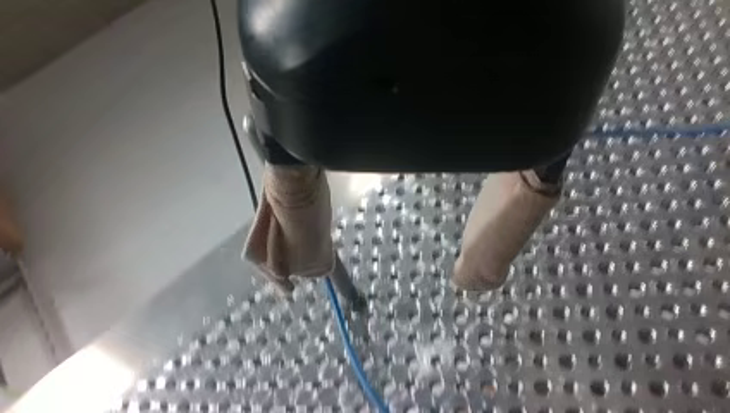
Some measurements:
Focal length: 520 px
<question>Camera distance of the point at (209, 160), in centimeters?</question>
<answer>148.8</answer>
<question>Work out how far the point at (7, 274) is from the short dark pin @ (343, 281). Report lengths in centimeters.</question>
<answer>141.4</answer>
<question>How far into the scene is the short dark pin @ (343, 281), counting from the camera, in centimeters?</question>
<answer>31.9</answer>
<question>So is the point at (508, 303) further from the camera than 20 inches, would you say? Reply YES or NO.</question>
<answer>NO</answer>
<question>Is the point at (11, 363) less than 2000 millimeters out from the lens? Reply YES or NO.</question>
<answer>YES</answer>
